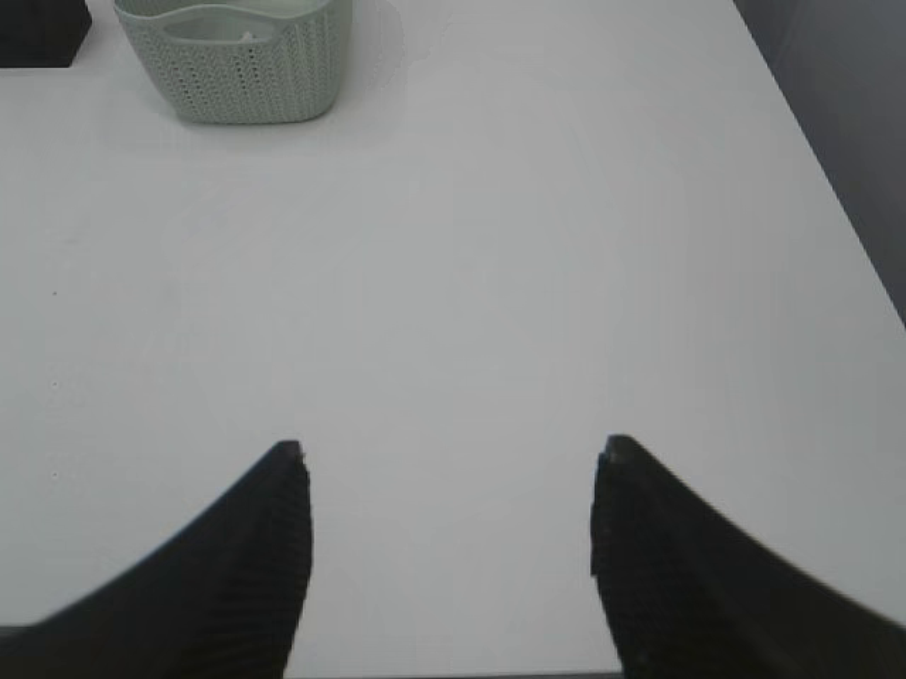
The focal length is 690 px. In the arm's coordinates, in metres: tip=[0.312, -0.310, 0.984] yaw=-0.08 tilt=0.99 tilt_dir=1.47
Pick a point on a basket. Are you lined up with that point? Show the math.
Basket: pixel (231, 60)
Where the gripper would land if lowered vertically: (427, 640)
Gap right in the picture ≈ -0.132 m
Gap up in the picture ≈ 0.354 m
Picture right, in the arm's axes = (cos(yaw), sin(yaw)) = (cos(-0.08), sin(-0.08)) = (0.997, -0.080)
Picture up, in the arm's axes = (-sin(yaw), cos(yaw)) = (0.080, 0.997)
Move = gap right * picture right + gap up * picture up = -0.132 * (0.997, -0.080) + 0.354 * (0.080, 0.997) = (-0.103, 0.363) m
Target = tip + move = (0.312, -0.310) + (-0.103, 0.363) = (0.209, 0.053) m
Distance to move = sqrt((-0.103)^2 + 0.363^2) = 0.377 m
Lined up (within 0.02 m)? 0.377 >= 0.02, so no
